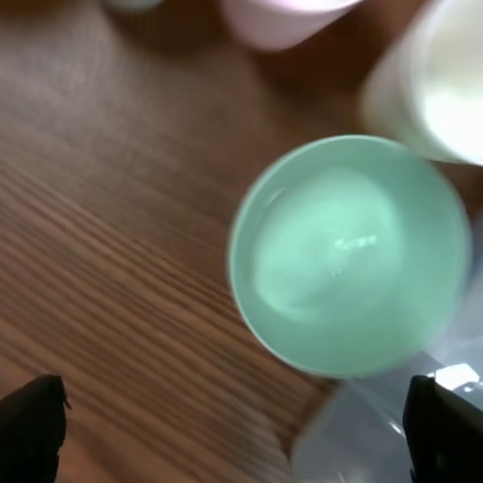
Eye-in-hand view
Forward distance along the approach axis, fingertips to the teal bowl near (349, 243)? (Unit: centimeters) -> 16.1 centimeters
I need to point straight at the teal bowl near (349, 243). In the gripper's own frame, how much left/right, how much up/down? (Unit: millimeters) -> 66 millimeters right; 42 millimeters down
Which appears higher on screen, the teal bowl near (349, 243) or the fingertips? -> the teal bowl near (349, 243)
